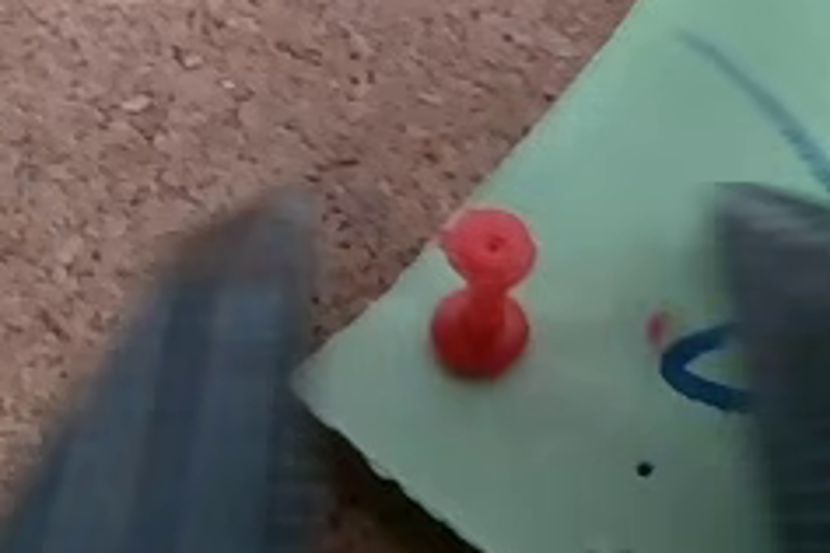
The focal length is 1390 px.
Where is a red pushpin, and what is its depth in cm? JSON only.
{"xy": [485, 327], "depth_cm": 10.0}
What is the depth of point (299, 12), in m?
0.12
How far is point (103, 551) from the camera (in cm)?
6.6
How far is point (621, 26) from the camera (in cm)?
11.7
